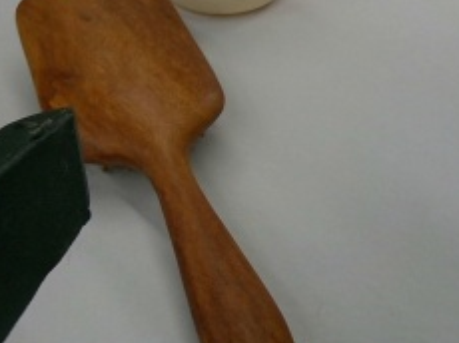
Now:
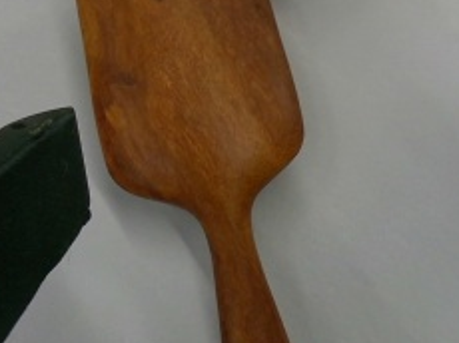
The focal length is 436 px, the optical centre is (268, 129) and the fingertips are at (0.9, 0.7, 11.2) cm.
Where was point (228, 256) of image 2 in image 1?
[171, 188]
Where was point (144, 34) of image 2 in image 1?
[77, 43]
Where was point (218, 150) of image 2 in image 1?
[149, 108]
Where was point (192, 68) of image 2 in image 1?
[119, 58]
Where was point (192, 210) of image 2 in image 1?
[133, 159]
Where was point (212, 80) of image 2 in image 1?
[137, 63]
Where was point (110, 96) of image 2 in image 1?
[53, 90]
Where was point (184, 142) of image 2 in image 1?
[119, 107]
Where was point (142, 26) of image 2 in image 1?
[75, 39]
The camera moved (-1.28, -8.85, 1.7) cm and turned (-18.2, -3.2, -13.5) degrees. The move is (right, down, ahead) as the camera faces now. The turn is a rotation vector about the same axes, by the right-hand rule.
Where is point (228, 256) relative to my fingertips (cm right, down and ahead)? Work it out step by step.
Same point in image 1: (171, 188)
Lens distortion: small
With the camera's turn undone = (171, 188) rotated by (18.2, 3.2, 13.5) degrees = (200, 28)
Parallax in y = 28 - 256 = -228 px
Pixels from centre = 28 - 129 = -101 px
Depth = (focal length * move down - pixels from centre * move ahead) / parallax = (436 * (-8.85) - (-101) * 1.7) / (-228) = (-3858.6 - (-171.7)) / (-228) = -3686.9 / (-228) = 16.2 cm
Right of the camera = (x - centre x) * depth / focal length = (228 - 268) * 16.2 / 436 = -1.5 cm
Down from the camera = (y - centre y) * depth / focal length = (256 - 129) * 16.2 / 436 = 4.7 cm
From the fingertips = (right, down, depth) - fingertips = (-1.5, 4.7, 16.2) - (0.9, 0.7, 11.2) = (-2.4, 4.0, 5.0) cm
Would closing now pinch that exact spot? no
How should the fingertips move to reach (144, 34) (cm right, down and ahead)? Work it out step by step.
Same point in image 1: (77, 43)
Lens distortion: small
With the camera's turn undone = (77, 43) rotated by (18.2, 3.2, 13.5) degrees = (126, -158)
Parallax in y = -158 - 34 = -192 px
Pixels from centre = -158 - 129 = -287 px
Depth = (focal length * move down - pixels from centre * move ahead) / parallax = (436 * (-8.85) - (-287) * 1.7) / (-192) = (-3858.6 - (-487.9)) / (-192) = -3370.7 / (-192) = 17.6 cm
Right of the camera = (x - centre x) * depth / focal length = (144 - 268) * 17.6 / 436 = -5.0 cm
Down from the camera = (y - centre y) * depth / focal length = (34 - 129) * 17.6 / 436 = -3.8 cm
From the fingertips = (right, down, depth) - fingertips = (-5.0, -3.8, 17.6) - (0.9, 0.7, 11.2) = (-5.9, -4.5, 6.4) cm
Would closing now pinch that exact spot? no
